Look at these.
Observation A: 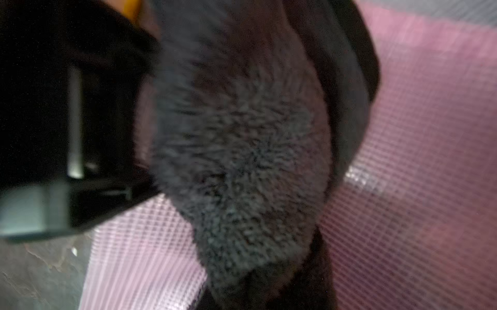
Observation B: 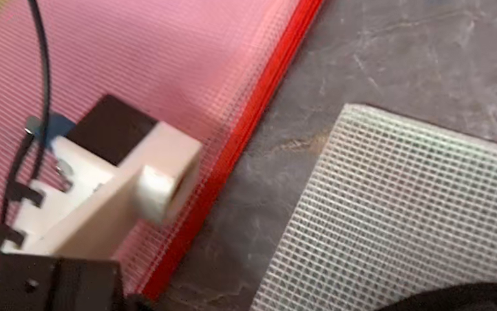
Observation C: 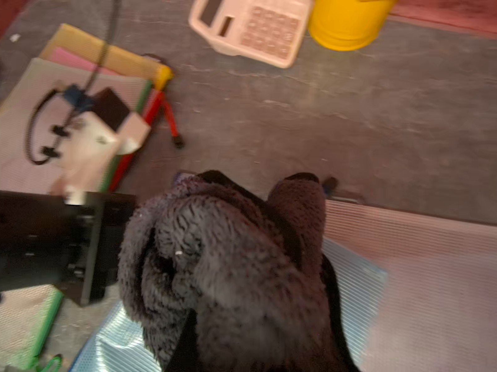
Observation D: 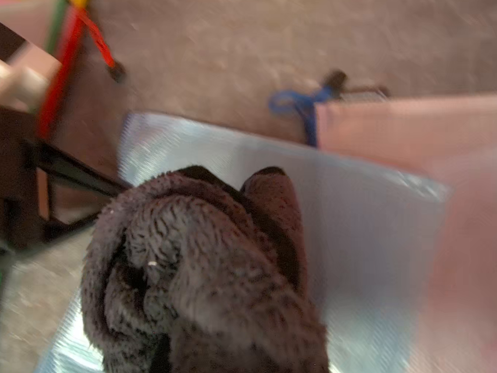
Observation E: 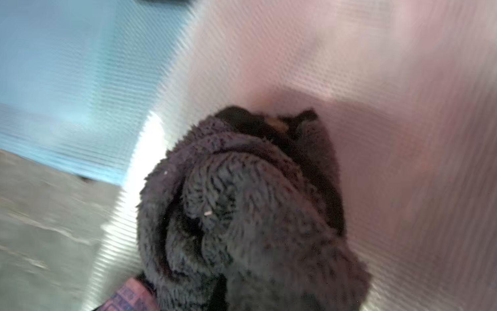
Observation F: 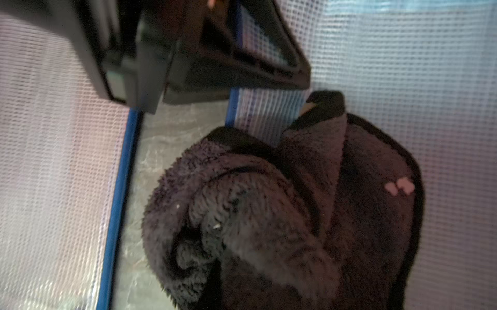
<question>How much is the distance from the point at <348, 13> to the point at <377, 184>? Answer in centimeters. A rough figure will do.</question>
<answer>10cm</answer>
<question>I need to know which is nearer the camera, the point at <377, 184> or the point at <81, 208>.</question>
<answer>The point at <377, 184></answer>
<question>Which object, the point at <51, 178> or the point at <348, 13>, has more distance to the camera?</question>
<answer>The point at <51, 178></answer>
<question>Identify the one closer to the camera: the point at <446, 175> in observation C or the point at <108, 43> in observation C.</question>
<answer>The point at <446, 175> in observation C</answer>
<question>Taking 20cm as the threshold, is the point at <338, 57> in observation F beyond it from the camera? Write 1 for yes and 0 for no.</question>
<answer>0</answer>
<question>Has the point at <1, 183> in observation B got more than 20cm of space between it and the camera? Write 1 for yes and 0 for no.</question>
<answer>1</answer>
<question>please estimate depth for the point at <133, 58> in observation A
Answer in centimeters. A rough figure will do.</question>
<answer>7cm</answer>
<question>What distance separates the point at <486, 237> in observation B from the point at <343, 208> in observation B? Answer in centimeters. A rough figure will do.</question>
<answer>6cm</answer>
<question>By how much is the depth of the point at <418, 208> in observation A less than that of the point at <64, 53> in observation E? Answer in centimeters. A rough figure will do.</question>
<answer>7cm</answer>
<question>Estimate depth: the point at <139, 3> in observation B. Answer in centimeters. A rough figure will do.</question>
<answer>30cm</answer>
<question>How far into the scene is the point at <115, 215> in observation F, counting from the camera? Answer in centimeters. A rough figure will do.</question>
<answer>12cm</answer>
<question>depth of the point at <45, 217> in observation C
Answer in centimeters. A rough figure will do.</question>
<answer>12cm</answer>
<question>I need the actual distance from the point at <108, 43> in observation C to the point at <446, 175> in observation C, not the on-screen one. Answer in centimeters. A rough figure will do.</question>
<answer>50cm</answer>
